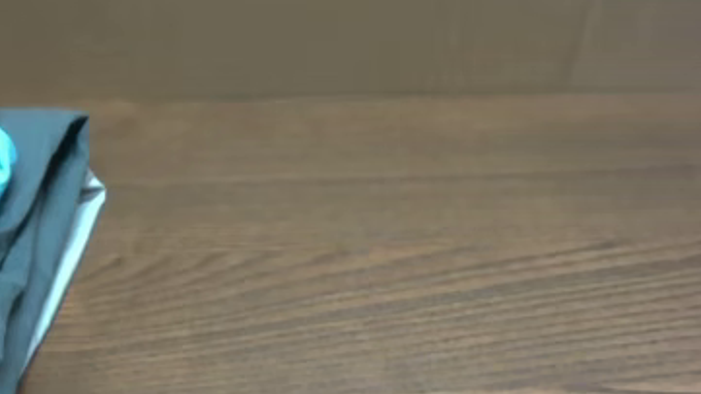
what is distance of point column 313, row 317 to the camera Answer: ~35.7 cm
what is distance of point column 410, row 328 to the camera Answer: ~35.9 cm
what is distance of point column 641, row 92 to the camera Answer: ~69.9 cm
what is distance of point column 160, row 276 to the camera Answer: ~37.1 cm
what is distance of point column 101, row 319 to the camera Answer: ~33.5 cm
